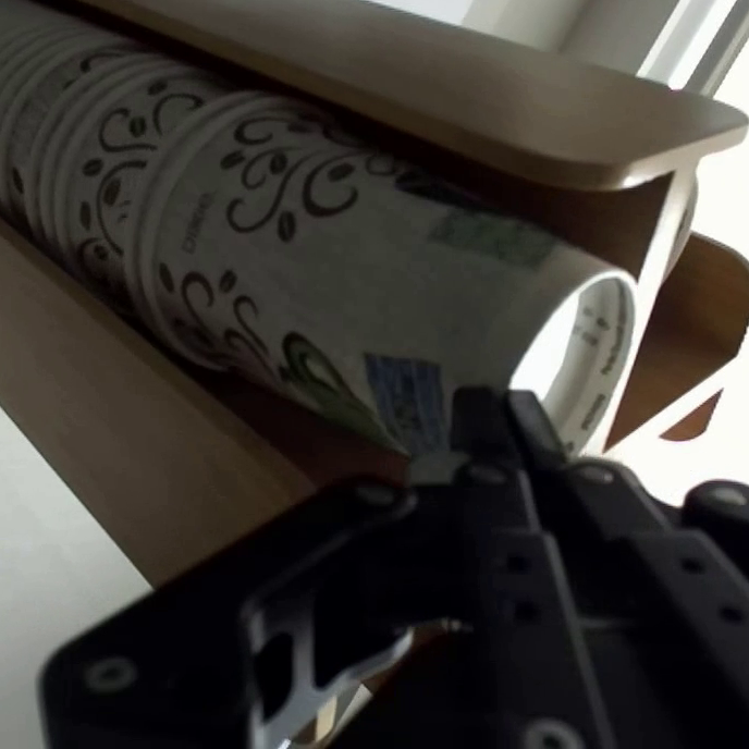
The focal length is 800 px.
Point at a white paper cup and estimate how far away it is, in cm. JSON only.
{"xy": [344, 282], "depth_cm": 19.3}
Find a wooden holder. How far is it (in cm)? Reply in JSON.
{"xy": [184, 453], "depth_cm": 21.6}
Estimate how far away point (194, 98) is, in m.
0.241
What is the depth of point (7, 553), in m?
0.712
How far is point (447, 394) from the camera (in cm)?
17.6
